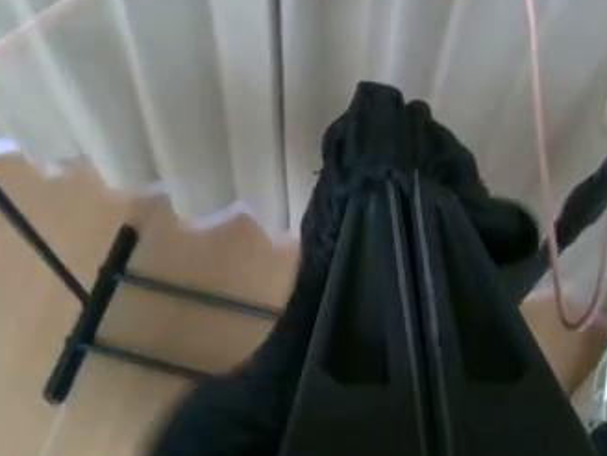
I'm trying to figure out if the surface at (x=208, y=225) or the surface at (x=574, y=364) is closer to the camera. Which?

the surface at (x=574, y=364)

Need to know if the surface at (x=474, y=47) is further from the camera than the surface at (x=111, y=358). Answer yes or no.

no

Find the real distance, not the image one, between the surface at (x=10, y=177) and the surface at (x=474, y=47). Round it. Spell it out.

one hundred nineteen centimetres

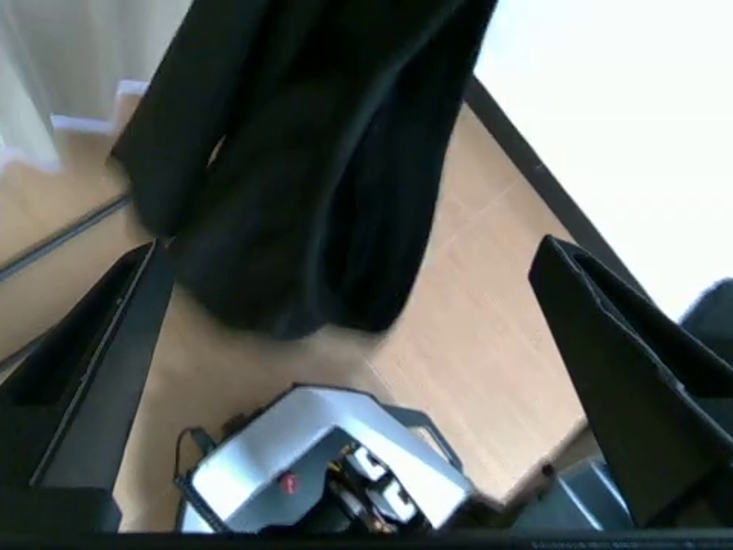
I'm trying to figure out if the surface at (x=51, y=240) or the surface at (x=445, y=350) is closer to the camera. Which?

the surface at (x=51, y=240)

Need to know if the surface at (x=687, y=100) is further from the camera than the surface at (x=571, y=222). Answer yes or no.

no

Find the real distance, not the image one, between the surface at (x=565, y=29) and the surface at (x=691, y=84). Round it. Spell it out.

thirty-one centimetres

